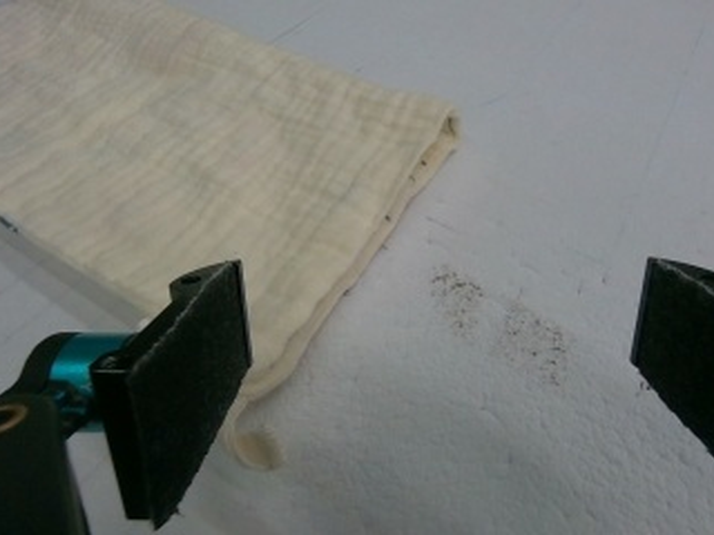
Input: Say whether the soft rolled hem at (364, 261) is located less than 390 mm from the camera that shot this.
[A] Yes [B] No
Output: A
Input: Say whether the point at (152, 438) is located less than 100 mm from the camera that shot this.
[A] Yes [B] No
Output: A
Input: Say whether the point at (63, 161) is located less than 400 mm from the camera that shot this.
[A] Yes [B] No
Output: A
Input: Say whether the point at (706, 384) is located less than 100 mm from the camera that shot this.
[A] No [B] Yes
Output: B
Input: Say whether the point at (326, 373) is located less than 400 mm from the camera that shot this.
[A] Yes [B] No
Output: A
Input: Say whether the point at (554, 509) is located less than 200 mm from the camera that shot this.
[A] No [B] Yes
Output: B
